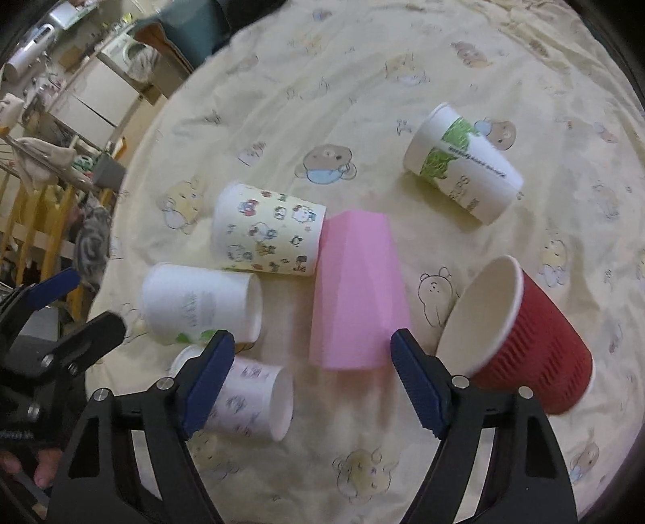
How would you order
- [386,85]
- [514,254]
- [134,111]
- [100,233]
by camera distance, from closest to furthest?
[514,254], [386,85], [100,233], [134,111]

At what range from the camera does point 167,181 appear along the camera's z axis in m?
0.245

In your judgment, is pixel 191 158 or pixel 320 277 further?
pixel 191 158

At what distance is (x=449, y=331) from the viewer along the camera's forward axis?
0.140m

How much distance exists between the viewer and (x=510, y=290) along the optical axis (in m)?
0.094

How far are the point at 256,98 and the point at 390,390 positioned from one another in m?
0.346

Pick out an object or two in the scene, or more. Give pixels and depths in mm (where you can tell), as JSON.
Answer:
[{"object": "cartoon cup", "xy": [268, 230], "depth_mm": 162}, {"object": "plain pink cup", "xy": [357, 294], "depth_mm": 138}, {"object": "bed", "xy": [363, 81], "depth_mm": 234}, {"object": "ribbed dark red cup", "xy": [536, 347]}]

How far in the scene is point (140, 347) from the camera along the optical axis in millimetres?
216

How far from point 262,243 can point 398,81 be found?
10.00 inches

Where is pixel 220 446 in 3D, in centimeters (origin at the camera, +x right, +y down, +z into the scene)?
(-8.1, 15.6, 16.6)

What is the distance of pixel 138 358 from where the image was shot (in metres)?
0.208

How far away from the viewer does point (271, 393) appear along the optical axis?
0.131m

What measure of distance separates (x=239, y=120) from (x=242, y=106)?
0.022 meters

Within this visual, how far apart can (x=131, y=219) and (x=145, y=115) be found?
6.913 ft

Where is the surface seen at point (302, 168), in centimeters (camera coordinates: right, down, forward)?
(-1.0, -9.8, 22.9)

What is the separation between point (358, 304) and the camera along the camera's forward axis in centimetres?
13.6

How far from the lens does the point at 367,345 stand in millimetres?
128

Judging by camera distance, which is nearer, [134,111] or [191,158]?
[191,158]
